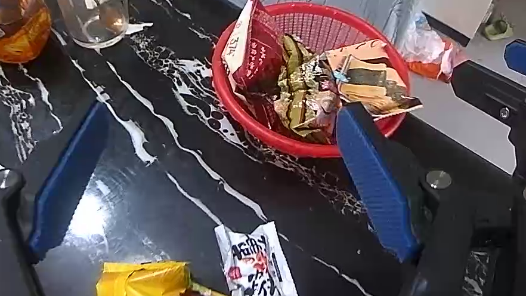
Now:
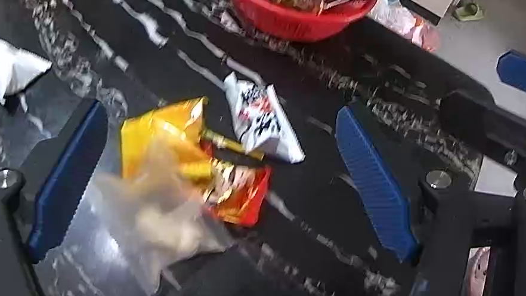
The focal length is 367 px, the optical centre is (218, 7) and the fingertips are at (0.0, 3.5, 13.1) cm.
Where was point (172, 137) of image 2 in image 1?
out of view
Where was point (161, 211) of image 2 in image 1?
out of view
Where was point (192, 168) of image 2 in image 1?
out of view
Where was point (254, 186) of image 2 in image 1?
out of view
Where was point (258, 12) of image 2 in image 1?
[261, 136]
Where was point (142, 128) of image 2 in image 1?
[117, 292]
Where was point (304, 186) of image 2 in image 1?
out of view
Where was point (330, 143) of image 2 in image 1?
[335, 280]
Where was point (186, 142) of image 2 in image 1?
out of view
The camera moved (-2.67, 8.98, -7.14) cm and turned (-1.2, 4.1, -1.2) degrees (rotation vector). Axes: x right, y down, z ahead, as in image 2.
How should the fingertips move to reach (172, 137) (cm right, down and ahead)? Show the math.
Same point in image 1: out of view, so can't triangulate
Estimated depth ≈ 23.1 cm
Right of the camera ≈ -3.1 cm
Down from the camera ≈ 8.6 cm
From the fingertips = (right, down, depth) - fingertips = (-3.1, 8.6, 23.1) - (0.0, 3.5, 13.1) = (-3.1, 5.1, 10.0) cm
Between the fingers? no
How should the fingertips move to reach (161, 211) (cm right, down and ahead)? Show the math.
Same point in image 1: out of view, so can't triangulate
Estimated depth ≈ 21.1 cm
Right of the camera ≈ -3.8 cm
Down from the camera ≈ 13.3 cm
From the fingertips = (right, down, depth) - fingertips = (-3.8, 13.3, 21.1) - (0.0, 3.5, 13.1) = (-3.8, 9.8, 8.0) cm
Between the fingers? no
